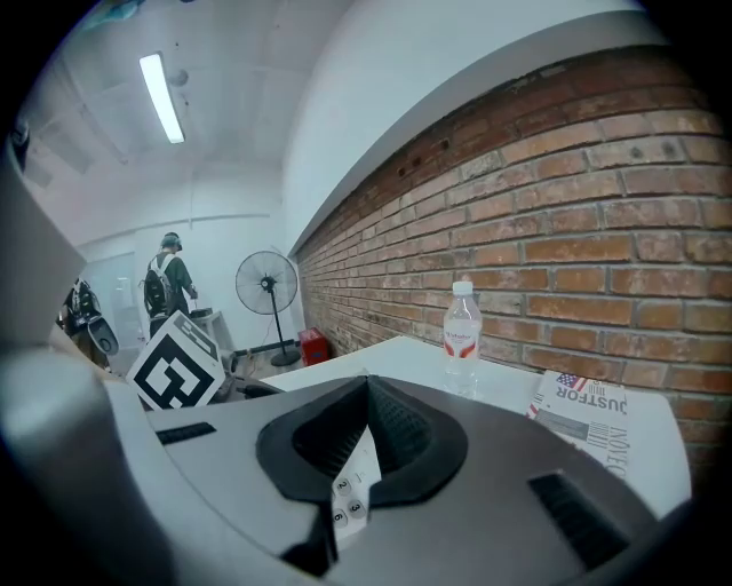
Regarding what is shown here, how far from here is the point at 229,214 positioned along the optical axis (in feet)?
6.739

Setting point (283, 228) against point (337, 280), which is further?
point (283, 228)

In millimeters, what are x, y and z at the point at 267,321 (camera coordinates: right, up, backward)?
(-1539, -446, -2397)

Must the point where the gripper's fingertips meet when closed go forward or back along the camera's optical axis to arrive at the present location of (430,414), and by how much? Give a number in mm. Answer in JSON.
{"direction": "back", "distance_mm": 43}

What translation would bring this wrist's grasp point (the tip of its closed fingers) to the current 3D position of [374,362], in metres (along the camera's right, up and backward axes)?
(0.026, -0.159, -0.391)

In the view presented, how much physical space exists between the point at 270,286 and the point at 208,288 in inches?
41.78

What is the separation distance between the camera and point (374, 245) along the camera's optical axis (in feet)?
2.545

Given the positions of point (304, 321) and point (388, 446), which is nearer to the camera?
point (388, 446)

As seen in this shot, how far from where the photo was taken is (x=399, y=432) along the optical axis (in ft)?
0.231

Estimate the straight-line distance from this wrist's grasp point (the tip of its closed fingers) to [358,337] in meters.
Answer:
0.948

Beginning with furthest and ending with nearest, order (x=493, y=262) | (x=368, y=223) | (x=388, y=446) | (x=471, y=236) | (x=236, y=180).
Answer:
(x=236, y=180) > (x=368, y=223) > (x=471, y=236) > (x=493, y=262) > (x=388, y=446)

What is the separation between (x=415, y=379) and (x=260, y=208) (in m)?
3.013

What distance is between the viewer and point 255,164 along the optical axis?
7.080 ft

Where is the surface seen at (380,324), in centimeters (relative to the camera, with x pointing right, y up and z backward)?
(5.7, -15.6, -81.2)

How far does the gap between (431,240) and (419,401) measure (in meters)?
0.517

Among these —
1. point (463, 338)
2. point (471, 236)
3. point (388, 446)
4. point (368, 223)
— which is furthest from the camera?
point (368, 223)

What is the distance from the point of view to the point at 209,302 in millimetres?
1966

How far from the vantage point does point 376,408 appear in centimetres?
8.9

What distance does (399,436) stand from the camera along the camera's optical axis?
6.9 cm

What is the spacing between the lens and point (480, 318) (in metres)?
0.257

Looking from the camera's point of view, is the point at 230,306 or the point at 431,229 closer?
the point at 431,229

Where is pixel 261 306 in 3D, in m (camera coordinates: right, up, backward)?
(-1.361, -0.183, -1.996)

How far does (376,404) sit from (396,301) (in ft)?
2.016

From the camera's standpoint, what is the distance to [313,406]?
7.0 centimetres

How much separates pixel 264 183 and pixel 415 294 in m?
3.044

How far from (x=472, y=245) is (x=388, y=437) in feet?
1.527

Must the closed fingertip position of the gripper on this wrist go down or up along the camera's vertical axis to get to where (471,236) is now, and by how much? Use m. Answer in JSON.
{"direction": "up", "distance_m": 0.198}
